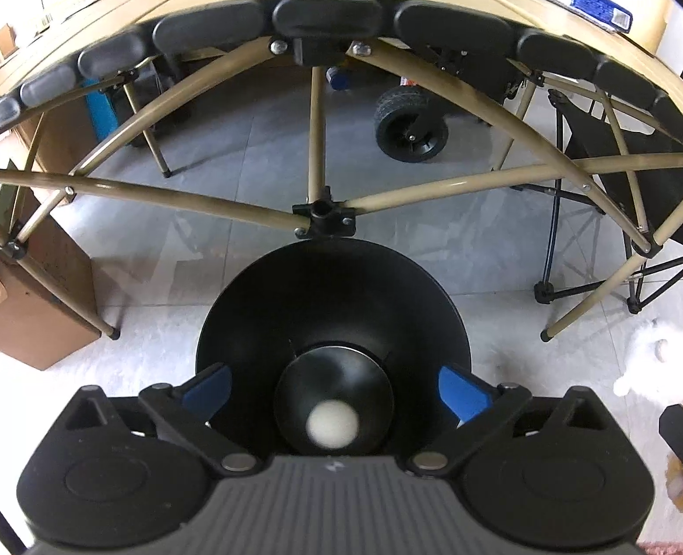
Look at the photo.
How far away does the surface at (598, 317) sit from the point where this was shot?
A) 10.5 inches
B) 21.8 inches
B)
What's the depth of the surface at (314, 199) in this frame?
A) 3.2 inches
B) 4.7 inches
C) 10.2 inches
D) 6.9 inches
C)
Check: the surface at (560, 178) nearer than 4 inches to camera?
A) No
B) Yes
A)
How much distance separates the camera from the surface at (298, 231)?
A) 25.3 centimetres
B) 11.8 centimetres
A)
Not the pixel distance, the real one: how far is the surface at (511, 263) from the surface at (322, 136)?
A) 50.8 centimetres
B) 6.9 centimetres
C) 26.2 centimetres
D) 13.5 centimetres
A)
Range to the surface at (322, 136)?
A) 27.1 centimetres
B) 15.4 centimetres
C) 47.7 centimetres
A)
